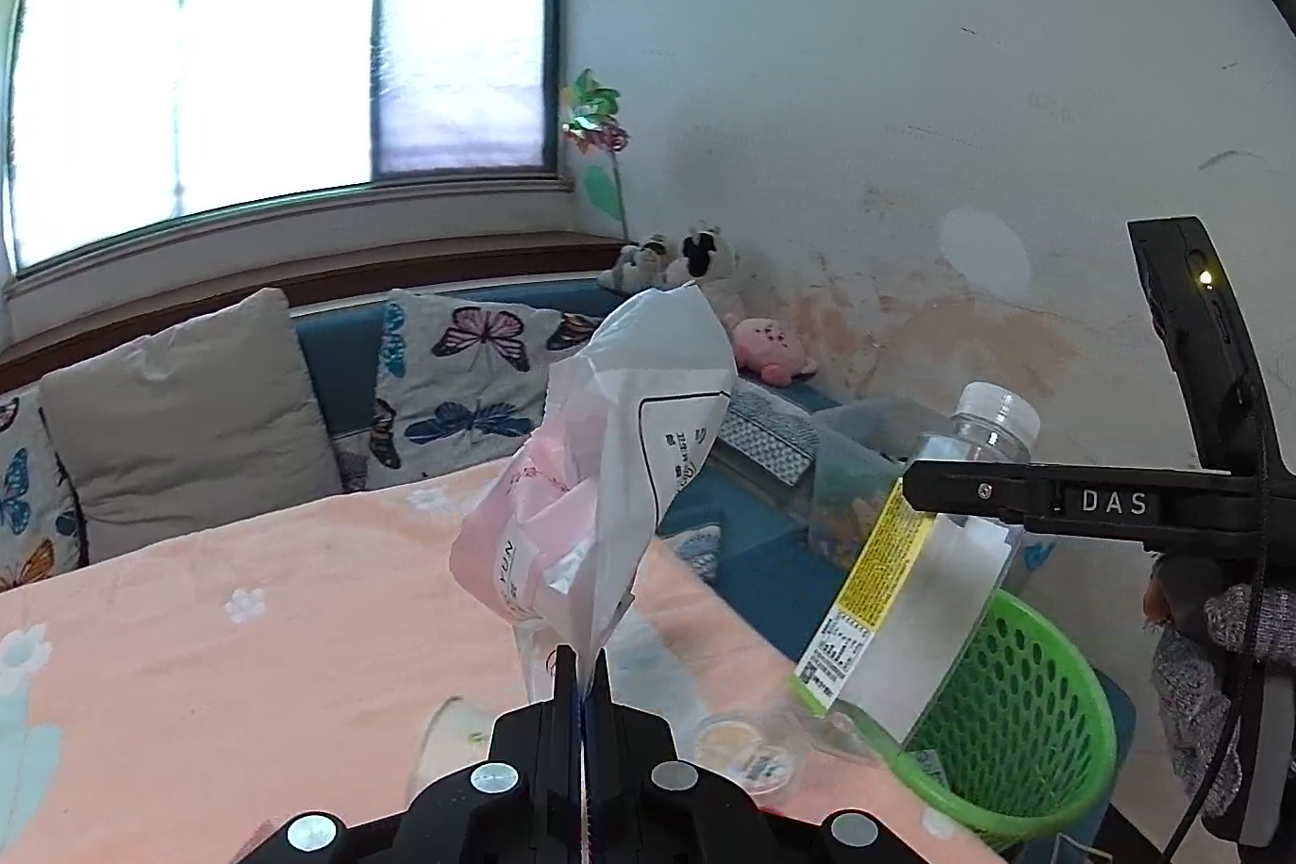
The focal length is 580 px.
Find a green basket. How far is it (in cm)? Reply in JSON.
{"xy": [1021, 730], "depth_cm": 39.8}
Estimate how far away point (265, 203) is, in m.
1.469
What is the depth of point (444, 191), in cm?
170.5
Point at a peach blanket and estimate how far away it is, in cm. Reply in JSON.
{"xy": [103, 730], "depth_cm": 29.2}
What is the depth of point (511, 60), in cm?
161.6
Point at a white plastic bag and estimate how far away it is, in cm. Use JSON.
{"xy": [549, 551], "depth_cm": 12.2}
